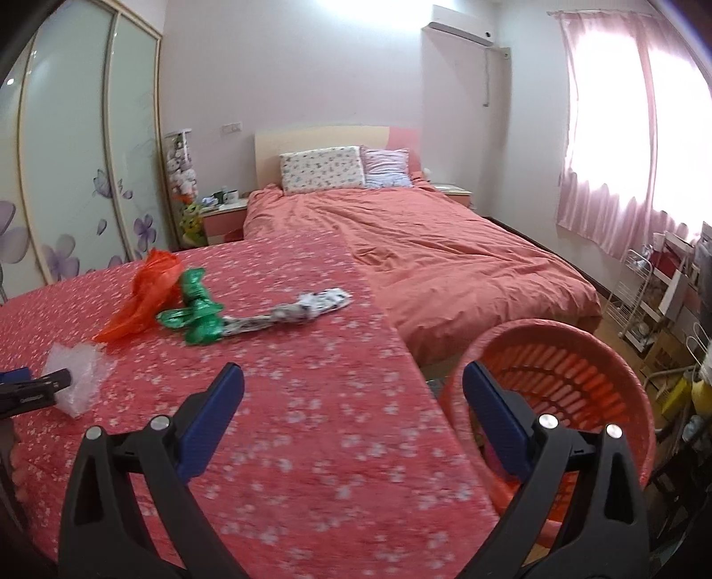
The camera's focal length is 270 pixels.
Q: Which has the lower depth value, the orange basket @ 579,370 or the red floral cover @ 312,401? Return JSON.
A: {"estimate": "red floral cover"}
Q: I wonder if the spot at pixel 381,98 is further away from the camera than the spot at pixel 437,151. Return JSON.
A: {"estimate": false}
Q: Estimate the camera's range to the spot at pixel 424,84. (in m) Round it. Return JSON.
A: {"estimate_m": 2.1}
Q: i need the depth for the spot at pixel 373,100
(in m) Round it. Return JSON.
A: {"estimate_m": 2.0}
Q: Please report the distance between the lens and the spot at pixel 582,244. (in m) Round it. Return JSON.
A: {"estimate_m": 1.8}
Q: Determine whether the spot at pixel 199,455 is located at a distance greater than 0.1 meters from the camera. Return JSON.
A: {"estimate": false}
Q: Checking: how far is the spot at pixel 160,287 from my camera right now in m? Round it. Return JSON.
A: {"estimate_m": 0.3}
